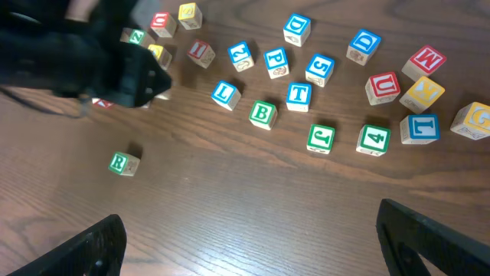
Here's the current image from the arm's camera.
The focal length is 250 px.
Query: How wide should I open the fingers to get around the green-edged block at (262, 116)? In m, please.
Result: 0.034 m or so.
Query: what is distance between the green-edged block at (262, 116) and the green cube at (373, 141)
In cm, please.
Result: Just about 14.2 cm.
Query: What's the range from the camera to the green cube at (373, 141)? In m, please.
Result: Close to 0.301 m.
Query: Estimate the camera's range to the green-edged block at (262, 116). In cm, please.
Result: 34.4 cm.
